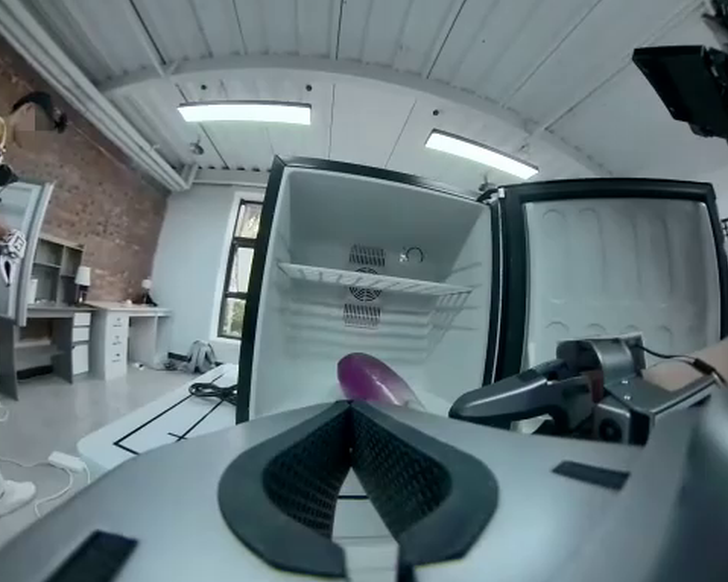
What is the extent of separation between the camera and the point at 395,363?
21.87 inches

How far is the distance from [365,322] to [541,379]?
0.425m

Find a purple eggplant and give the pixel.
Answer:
[376,379]

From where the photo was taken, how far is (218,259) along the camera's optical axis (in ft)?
9.416

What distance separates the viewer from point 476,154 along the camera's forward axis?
1.821 metres

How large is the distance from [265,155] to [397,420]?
3.412 metres

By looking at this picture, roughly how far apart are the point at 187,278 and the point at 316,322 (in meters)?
3.271

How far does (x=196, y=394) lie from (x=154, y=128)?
3.336m

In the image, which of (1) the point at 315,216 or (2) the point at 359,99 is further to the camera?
(2) the point at 359,99

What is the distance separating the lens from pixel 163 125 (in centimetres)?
175.1

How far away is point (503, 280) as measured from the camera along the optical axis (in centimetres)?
35.2

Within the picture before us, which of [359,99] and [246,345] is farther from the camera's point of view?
[359,99]

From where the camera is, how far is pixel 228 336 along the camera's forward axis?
297.1 centimetres

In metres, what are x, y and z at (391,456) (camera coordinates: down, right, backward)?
(0.063, 0.011, -0.076)

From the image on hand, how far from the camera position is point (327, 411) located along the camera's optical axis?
0.319 feet

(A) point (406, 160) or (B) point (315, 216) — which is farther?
(A) point (406, 160)

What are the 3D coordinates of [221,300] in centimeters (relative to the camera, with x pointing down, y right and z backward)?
(13.1, -201.3, -289.0)

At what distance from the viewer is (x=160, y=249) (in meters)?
2.654
